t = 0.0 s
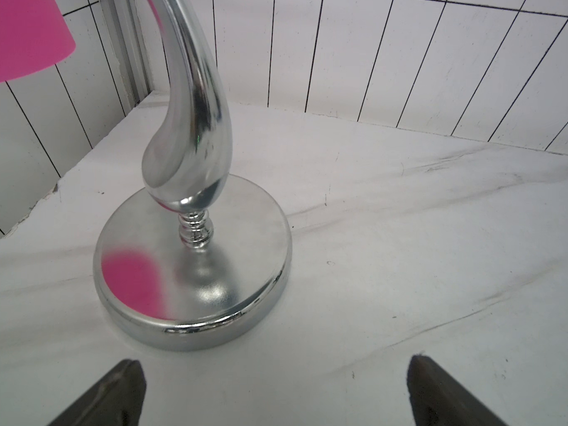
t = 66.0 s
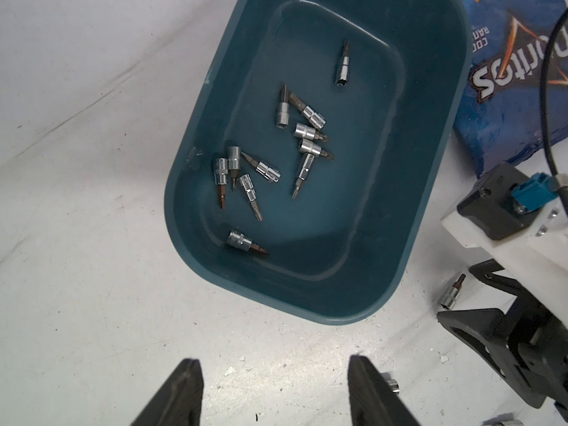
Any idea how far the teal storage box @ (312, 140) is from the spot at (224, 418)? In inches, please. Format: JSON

{"answer_in": 9}

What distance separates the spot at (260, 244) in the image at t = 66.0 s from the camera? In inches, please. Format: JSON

{"answer_in": 9}

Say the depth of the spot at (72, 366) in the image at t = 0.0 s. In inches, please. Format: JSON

{"answer_in": 6}

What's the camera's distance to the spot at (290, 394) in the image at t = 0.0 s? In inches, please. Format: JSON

{"answer_in": 7}

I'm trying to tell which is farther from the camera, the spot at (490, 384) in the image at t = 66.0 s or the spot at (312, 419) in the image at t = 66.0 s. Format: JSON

{"answer": "spot at (490, 384) in the image at t = 66.0 s"}

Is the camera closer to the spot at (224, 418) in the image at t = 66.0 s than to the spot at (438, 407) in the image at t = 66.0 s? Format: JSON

{"answer": true}

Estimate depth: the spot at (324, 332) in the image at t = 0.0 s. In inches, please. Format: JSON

{"answer_in": 8}

